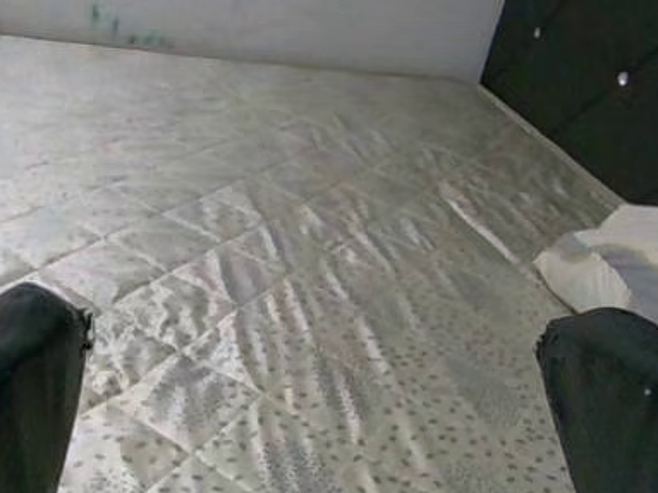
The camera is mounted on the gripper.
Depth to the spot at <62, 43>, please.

1.30 meters

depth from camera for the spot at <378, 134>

1.24 meters

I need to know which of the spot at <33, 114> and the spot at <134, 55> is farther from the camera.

The spot at <134, 55>

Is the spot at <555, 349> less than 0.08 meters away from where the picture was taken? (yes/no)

No

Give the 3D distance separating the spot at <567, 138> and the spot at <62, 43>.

0.94 meters

